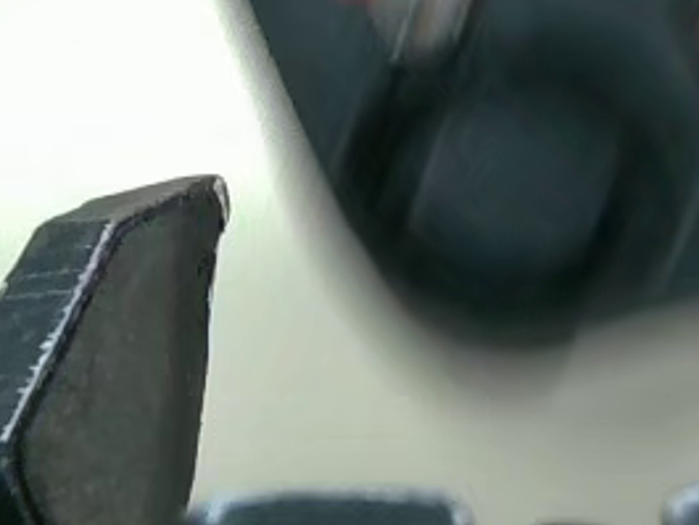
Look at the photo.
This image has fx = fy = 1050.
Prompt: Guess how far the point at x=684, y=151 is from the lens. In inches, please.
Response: Looks like 6.6 inches.

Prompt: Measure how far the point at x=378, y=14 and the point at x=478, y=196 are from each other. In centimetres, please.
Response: Best guess: 4.1 centimetres.

